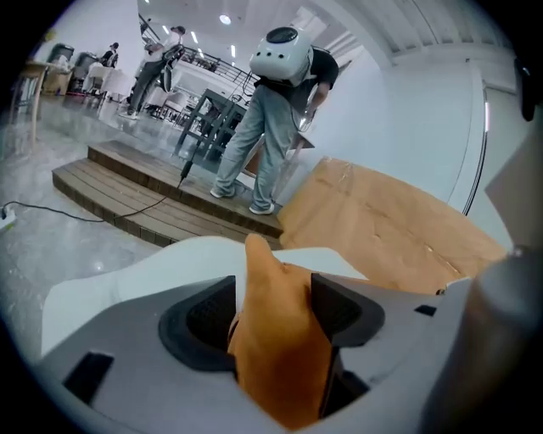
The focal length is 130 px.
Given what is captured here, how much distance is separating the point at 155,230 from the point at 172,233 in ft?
0.282

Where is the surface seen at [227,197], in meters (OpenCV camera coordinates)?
(-0.378, -0.145, 1.021)

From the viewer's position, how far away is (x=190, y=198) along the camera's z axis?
76.9cm

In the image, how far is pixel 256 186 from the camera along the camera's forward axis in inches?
40.18

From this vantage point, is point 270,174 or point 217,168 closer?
point 270,174

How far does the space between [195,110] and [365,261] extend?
2.039 metres

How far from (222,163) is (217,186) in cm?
17.8

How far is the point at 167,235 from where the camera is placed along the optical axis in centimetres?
52.5

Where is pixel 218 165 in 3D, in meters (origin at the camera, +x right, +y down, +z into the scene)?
(-0.608, -0.542, 1.303)

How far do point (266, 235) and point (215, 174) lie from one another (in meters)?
0.712

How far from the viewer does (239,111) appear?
1213mm

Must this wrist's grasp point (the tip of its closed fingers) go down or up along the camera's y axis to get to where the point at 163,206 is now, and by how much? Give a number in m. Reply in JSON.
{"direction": "up", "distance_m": 0.103}

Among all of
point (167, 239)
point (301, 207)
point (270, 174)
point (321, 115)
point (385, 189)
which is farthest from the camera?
point (321, 115)

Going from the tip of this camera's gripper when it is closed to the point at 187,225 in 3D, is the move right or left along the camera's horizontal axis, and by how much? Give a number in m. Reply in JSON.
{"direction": "left", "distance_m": 0.502}

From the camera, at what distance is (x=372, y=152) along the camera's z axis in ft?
2.597

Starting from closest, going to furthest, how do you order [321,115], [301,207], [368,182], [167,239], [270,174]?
[167,239] → [368,182] → [270,174] → [301,207] → [321,115]

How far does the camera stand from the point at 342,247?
702mm

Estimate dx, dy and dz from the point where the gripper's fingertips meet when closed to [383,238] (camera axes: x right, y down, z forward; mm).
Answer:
(555, 71, 425)

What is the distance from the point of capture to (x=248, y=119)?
0.761 m

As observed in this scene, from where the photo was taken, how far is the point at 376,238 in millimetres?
564

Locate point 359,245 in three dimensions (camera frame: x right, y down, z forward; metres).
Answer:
(0.477, 0.172, 0.625)

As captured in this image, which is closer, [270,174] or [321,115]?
[270,174]

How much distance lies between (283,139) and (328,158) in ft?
1.707

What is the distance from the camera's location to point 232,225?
92.4 cm

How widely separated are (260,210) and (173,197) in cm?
66.4

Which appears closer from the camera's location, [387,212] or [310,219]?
[387,212]

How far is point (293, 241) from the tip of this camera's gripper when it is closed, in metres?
0.942
